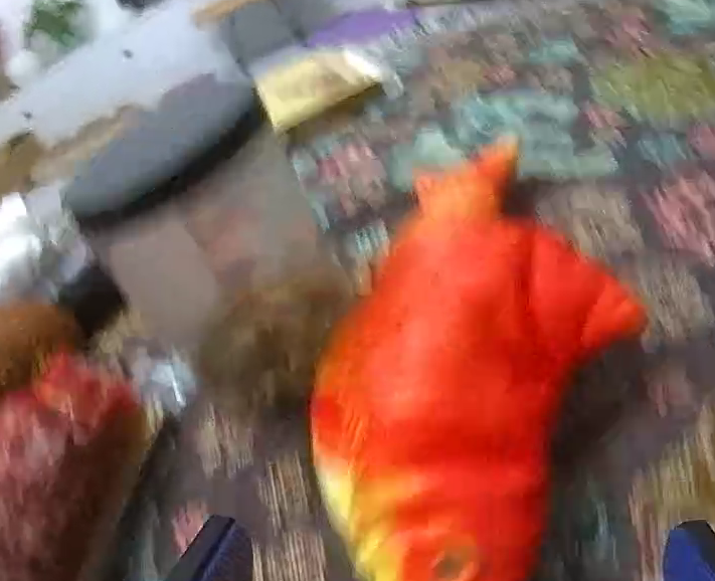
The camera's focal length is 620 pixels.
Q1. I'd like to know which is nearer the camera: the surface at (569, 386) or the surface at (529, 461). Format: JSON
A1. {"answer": "surface at (529, 461)"}

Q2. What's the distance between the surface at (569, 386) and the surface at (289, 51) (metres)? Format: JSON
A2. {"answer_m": 2.502}

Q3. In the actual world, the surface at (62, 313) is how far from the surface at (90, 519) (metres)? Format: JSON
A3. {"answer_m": 0.165}

